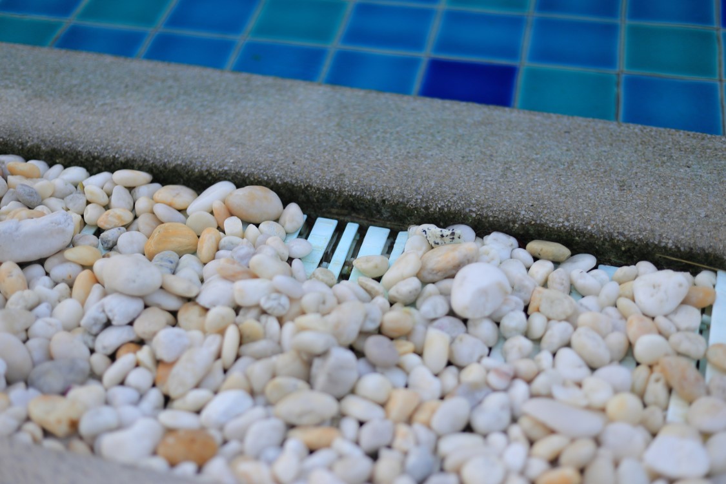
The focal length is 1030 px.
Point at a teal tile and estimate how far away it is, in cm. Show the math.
Location: (568, 92)
Opposite edges: (519, 87), (615, 97)
Apparent size = sqrt((615 - 519)^2 + (97 - 87)^2) = 97 px
Real size ≈ 10.1 cm
Depth = focal length * real size / apparent size = 1030 * 10.1 / 97 = 107.2 cm
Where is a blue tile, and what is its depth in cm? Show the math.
Location: (480, 35)
Opposite edges: (439, 34), (523, 36)
Apparent size = sqrt((523 - 439)^2 + (36 - 34)^2) = 84 px
Real size ≈ 9.4 cm
Depth = focal length * real size / apparent size = 1030 * 9.4 / 84 = 115.3 cm
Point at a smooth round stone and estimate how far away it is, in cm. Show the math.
Location: (59, 375)
Opposite edges: (28, 383), (90, 367)
Apparent size = sqrt((90 - 28)^2 + (383 - 367)^2) = 64 px
Real size ≈ 4.7 cm
Depth = focal length * real size / apparent size = 1030 * 4.7 / 64 = 75.6 cm
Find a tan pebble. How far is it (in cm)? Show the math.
Location: (187, 446)
Opposite edges: (156, 448), (216, 445)
Apparent size = sqrt((216 - 156)^2 + (448 - 445)^2) = 60 px
Real size ≈ 4.2 cm
Depth = focal length * real size / apparent size = 1030 * 4.2 / 60 = 72.1 cm
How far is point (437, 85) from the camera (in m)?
1.099
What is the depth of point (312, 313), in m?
0.793
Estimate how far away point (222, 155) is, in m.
0.937
